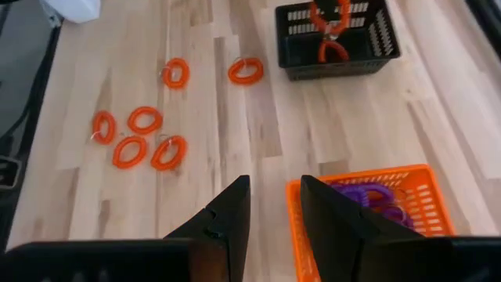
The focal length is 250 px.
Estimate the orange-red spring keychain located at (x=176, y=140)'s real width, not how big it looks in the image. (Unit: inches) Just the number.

1.6

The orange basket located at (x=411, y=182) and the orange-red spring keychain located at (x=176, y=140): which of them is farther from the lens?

orange-red spring keychain

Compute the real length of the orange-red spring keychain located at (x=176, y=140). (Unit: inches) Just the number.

2.3

